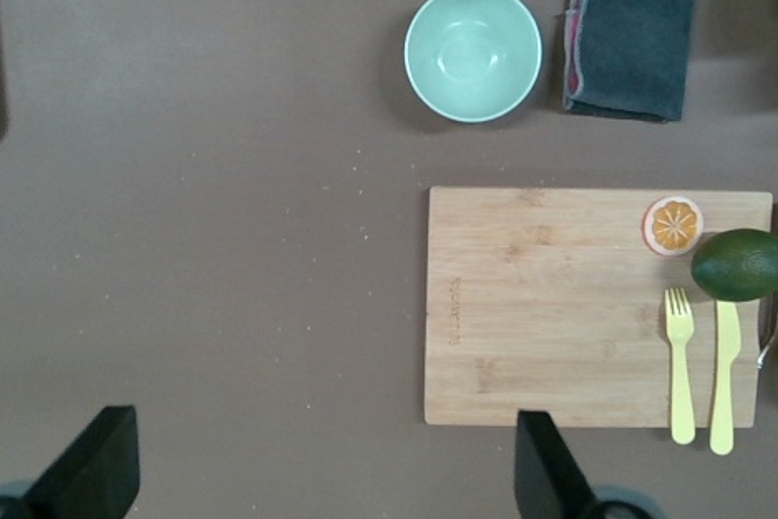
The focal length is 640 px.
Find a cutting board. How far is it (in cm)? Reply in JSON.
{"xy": [548, 305], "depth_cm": 62.5}
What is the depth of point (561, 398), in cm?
63.5
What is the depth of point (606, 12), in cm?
59.0
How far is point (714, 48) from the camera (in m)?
0.611
